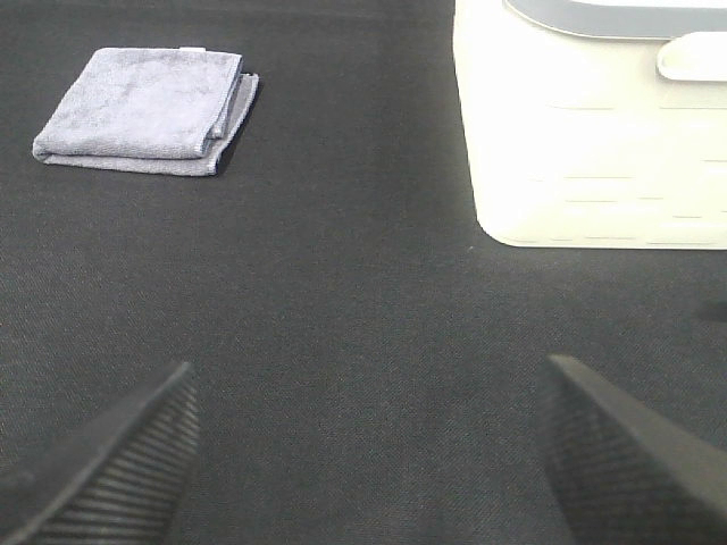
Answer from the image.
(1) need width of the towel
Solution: 158 mm
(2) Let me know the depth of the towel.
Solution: 501 mm
